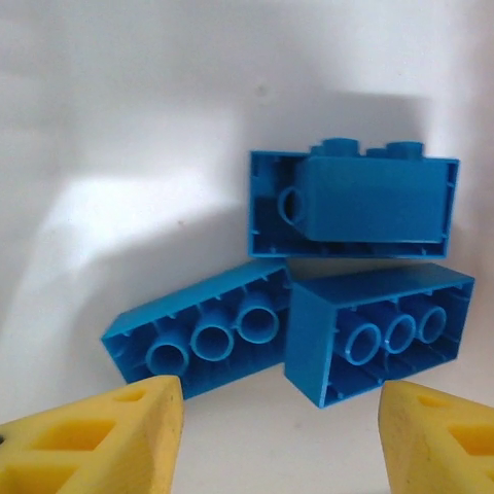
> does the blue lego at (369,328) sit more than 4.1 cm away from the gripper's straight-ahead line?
No.
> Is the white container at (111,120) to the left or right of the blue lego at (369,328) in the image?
left
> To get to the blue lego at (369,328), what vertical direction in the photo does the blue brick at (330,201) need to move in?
down
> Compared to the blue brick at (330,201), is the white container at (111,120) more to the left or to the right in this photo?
left
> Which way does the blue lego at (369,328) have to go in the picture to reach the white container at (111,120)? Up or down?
up
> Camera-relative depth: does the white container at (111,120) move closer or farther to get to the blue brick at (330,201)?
closer
